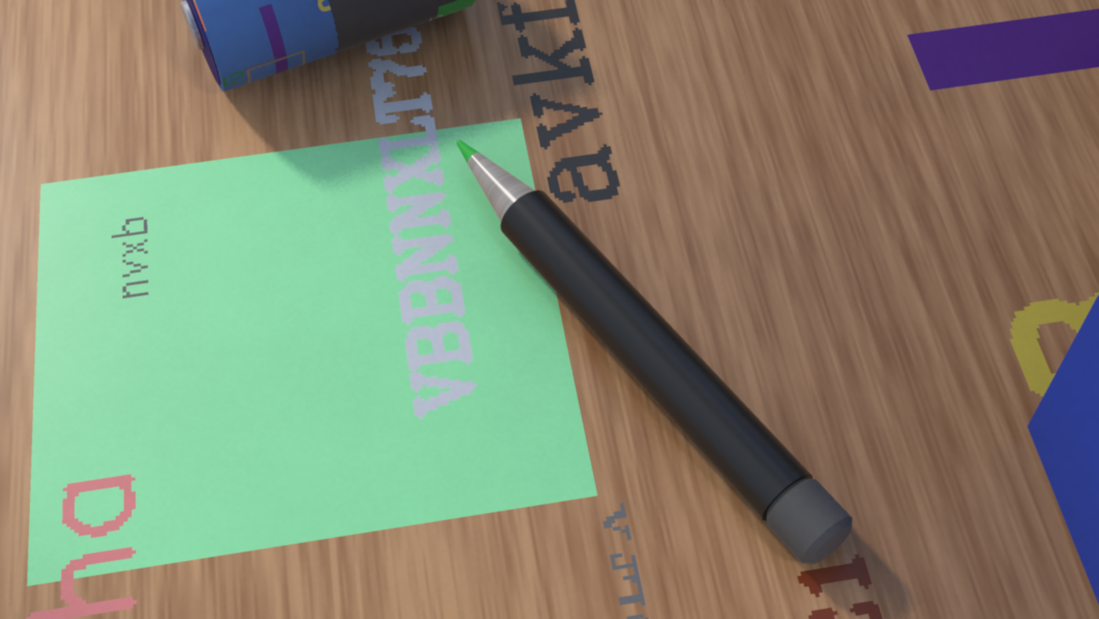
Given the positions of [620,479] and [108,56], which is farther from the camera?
[108,56]

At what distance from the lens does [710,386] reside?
0.732ft

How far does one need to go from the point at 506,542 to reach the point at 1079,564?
0.282ft

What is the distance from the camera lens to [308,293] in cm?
24.6

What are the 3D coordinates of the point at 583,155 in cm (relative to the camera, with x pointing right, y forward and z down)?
(0.6, 26.1, -2.8)

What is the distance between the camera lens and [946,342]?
0.238 m

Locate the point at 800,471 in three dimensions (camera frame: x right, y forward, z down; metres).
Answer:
(0.037, 0.215, 0.024)

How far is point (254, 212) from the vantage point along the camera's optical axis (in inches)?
10.05

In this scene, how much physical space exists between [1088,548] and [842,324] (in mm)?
52

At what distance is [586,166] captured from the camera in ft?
0.852

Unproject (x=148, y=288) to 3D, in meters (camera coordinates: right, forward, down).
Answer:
(-0.068, 0.247, -0.004)

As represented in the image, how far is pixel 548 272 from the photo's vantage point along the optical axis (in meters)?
0.239

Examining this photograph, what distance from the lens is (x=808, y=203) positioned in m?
0.254

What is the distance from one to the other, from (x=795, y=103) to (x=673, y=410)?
0.241ft

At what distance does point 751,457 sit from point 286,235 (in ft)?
0.299

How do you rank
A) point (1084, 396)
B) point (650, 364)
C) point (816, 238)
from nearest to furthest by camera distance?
point (1084, 396) < point (650, 364) < point (816, 238)

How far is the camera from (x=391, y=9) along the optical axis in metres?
0.263

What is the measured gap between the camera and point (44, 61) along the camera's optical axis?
27.6 cm

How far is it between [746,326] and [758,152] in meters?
0.037

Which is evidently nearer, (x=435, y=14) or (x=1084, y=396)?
(x=1084, y=396)

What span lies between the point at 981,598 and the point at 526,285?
0.088 m

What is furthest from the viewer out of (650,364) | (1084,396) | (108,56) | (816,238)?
(108,56)
